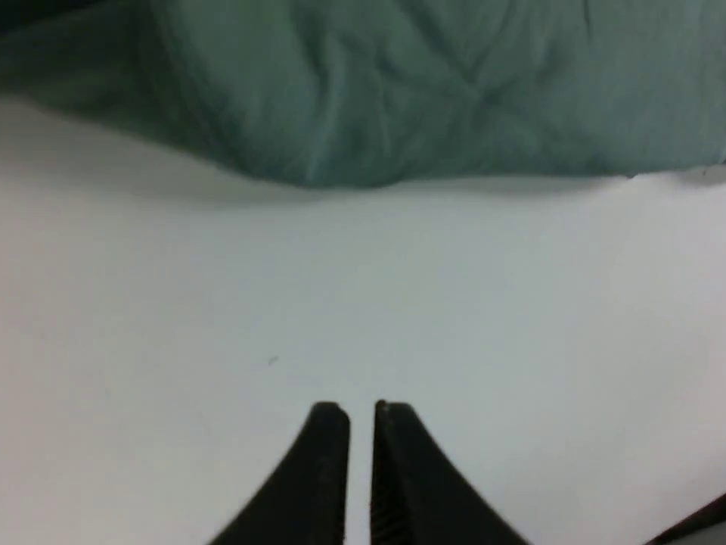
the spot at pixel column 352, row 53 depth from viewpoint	21.8 cm.
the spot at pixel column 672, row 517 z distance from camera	35.8 cm.
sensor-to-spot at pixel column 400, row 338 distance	25.1 cm.
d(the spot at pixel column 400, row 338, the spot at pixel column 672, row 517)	20.8 cm.
